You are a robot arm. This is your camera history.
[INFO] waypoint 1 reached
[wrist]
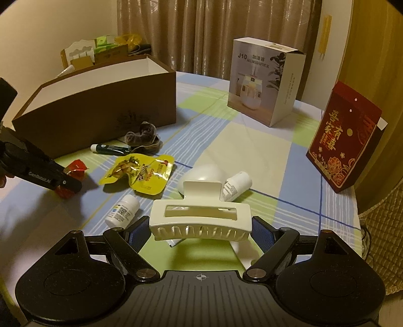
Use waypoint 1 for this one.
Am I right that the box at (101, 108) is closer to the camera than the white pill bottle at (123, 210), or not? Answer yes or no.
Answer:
no
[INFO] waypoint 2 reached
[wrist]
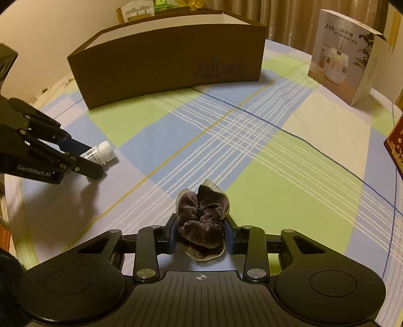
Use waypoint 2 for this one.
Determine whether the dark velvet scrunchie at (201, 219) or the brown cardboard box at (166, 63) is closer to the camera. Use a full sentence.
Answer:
Of the dark velvet scrunchie at (201, 219) and the brown cardboard box at (166, 63), the camera is closer to the dark velvet scrunchie.
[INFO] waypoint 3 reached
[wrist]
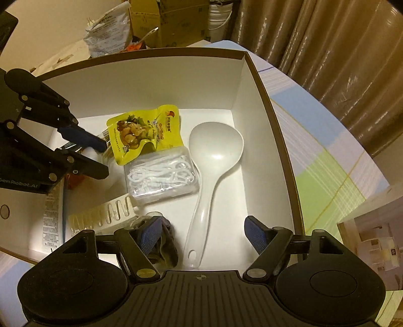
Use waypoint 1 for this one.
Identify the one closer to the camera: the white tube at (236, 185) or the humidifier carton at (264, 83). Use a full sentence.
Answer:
Comparing the white tube at (236, 185) and the humidifier carton at (264, 83), the smaller distance from the camera belongs to the white tube.
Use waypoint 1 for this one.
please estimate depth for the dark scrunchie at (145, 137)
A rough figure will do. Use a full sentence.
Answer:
Seen from the camera, the dark scrunchie at (145, 137) lies at a depth of 317 mm.
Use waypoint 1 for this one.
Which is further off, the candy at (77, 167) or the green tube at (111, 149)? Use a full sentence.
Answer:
Comparing how far the candy at (77, 167) and the green tube at (111, 149) are from the camera, the farther is the green tube.
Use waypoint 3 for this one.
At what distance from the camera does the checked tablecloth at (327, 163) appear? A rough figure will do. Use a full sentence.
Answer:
The camera sees the checked tablecloth at (327, 163) at a depth of 277 mm.
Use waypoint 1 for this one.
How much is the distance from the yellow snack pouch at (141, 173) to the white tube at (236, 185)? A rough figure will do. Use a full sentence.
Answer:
The distance separating the yellow snack pouch at (141, 173) and the white tube at (236, 185) is roughly 141 mm.
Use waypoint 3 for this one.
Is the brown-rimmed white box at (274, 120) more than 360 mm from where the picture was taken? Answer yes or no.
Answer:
no
